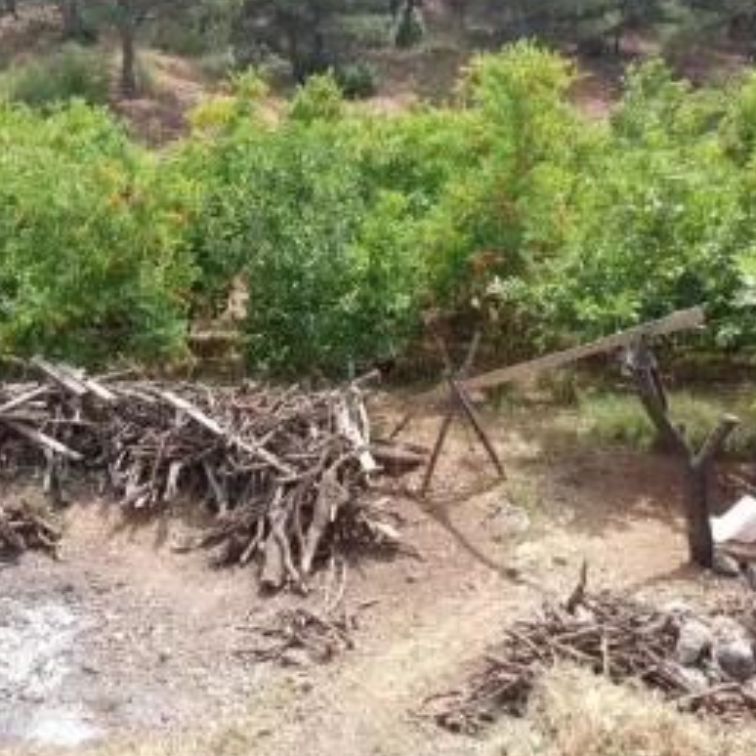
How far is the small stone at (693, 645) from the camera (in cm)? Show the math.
Endpoints: (693, 618), (693, 666)
True size: about 32.4 cm
Size in pixels = 666 - 618 = 48 px
Focal length: about 1150 px
Distance = focal length * true size / size in pixels = 1150 * 32.4 / 48 = 776.2 cm
